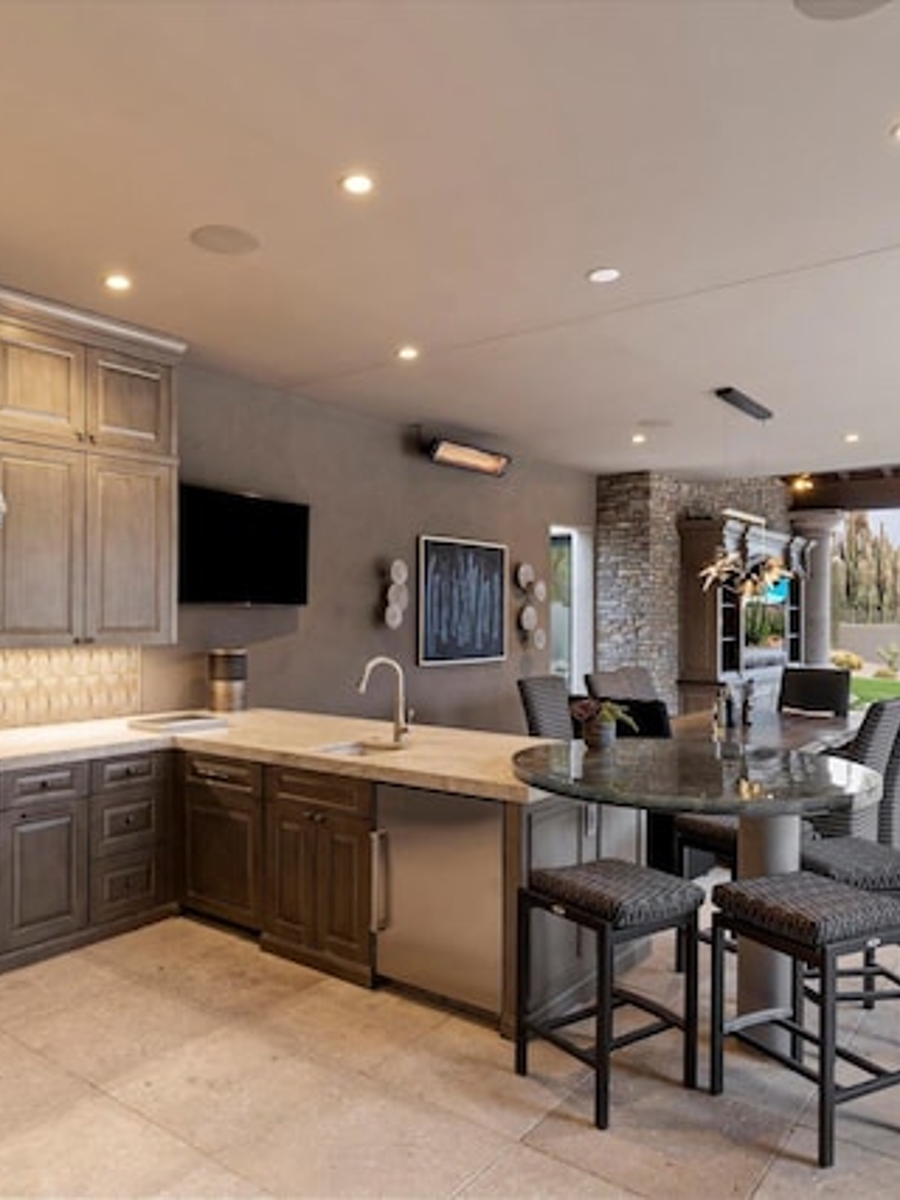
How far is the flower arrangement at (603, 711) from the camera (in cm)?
322.4
